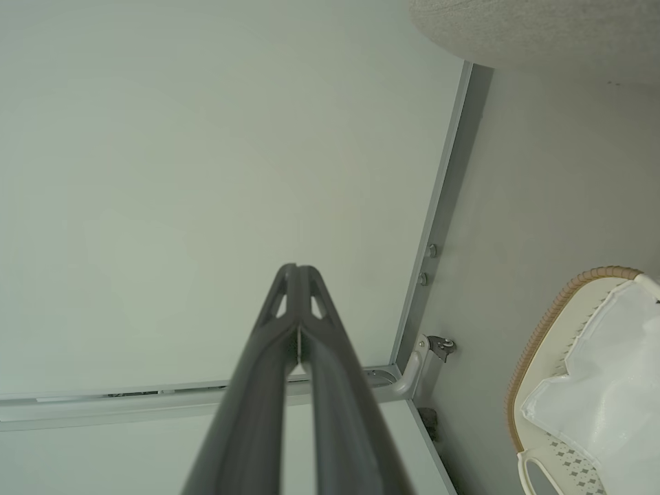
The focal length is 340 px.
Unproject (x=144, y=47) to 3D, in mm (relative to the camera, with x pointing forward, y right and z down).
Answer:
(504, -298, -324)

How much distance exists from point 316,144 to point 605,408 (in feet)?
1.898

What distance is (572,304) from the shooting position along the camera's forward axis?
399mm

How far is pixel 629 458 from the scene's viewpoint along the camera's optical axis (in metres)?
0.410

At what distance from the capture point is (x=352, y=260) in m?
0.816

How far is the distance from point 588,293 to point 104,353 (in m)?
0.942

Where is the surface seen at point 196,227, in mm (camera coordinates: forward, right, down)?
(675, -276, -42)

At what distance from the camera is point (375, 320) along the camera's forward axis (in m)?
0.936

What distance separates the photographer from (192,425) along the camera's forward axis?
0.806 m

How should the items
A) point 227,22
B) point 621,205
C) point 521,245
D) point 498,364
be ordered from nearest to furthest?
point 621,205 < point 227,22 < point 521,245 < point 498,364

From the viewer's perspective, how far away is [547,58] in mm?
253

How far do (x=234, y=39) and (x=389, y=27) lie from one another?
0.266m

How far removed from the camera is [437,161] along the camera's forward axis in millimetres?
736

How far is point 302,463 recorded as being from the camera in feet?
2.406

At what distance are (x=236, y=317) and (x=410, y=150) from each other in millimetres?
550

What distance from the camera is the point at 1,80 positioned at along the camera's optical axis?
18.15 inches

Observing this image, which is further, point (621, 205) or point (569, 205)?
point (569, 205)

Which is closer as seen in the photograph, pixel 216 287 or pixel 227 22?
pixel 227 22

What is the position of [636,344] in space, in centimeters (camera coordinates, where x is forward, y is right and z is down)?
(40.7, 34.2, 10.8)

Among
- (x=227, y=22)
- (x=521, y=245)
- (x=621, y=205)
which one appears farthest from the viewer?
(x=521, y=245)

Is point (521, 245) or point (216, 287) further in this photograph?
point (216, 287)

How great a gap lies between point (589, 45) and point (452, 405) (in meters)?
0.839

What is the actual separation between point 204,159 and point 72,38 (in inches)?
10.75
